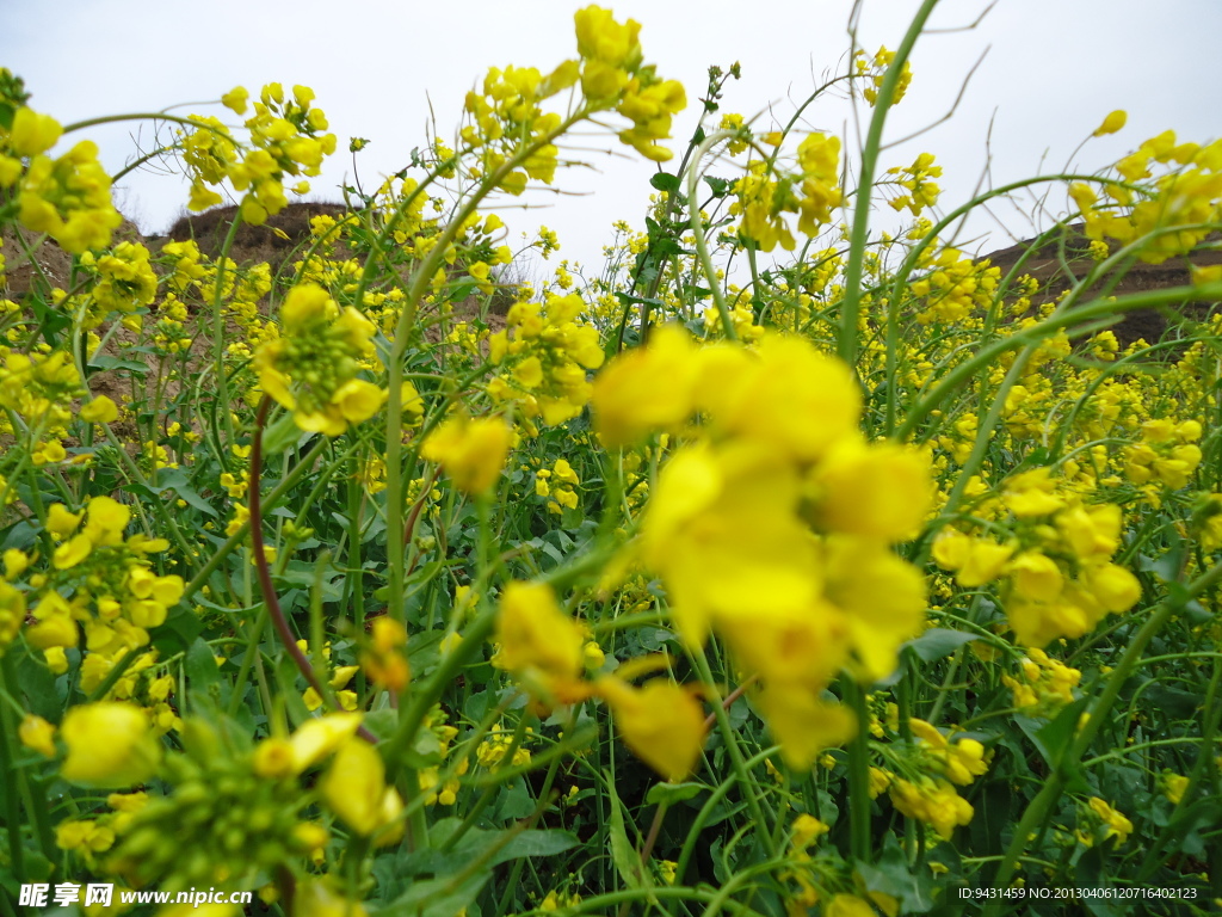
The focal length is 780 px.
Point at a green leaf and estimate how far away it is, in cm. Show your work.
Pixel: (621, 841)
Endpoints: (606, 773), (633, 887)
Size in the image = sqrt((633 - 606)^2 + (887 - 773)^2) = 117 px
Real size: about 4.1 cm
Distance = focal length * real size / size in the image = 780 * 4.1 / 117 = 27.3 cm
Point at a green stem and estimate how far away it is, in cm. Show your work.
Pixel: (701, 232)
Endpoints: (705, 139), (729, 339)
Size in the image = sqrt((729 - 705)^2 + (339 - 139)^2) = 201 px
Real size: about 6.7 cm
Distance = focal length * real size / size in the image = 780 * 6.7 / 201 = 26.0 cm
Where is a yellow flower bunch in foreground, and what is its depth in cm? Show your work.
Pixel: (773, 518)
Endpoints: (674, 327), (851, 731)
Size in the image = sqrt((851 - 674)^2 + (731 - 327)^2) = 441 px
Real size: about 6.7 cm
Distance = focal length * real size / size in the image = 780 * 6.7 / 441 = 11.9 cm
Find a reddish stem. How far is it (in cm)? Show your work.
Pixel: (265, 571)
Endpoints: (263, 398), (363, 737)
Size in the image = sqrt((363 - 263)^2 + (737 - 398)^2) = 353 px
Real size: about 9.4 cm
Distance = focal length * real size / size in the image = 780 * 9.4 / 353 = 20.8 cm
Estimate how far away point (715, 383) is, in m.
0.123
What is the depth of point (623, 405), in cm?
12.5
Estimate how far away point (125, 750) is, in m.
0.144
